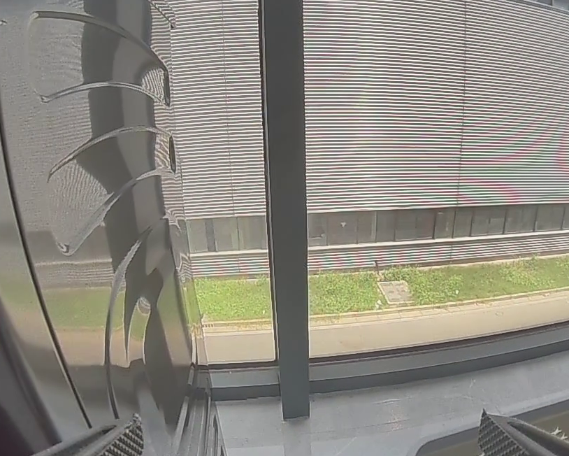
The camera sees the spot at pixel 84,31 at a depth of 0.202 metres.
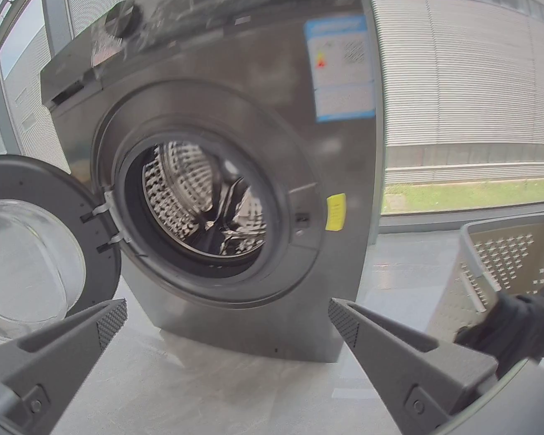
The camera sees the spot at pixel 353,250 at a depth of 0.323 metres.
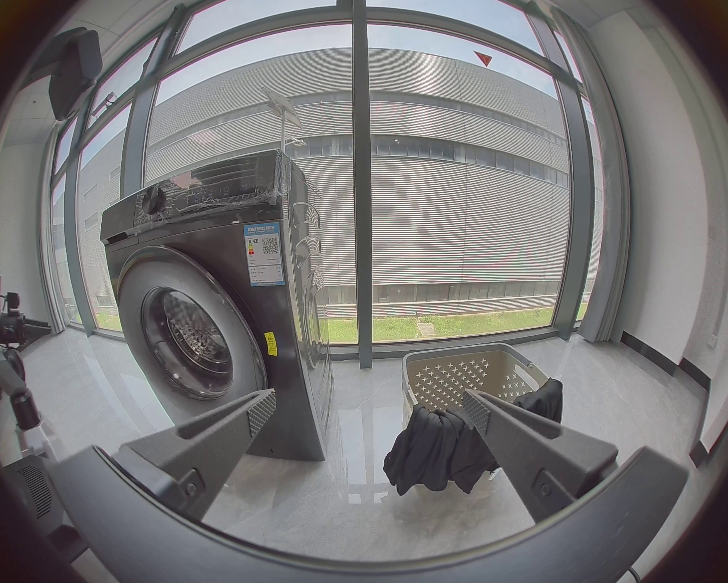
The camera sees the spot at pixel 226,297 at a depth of 0.297 metres.
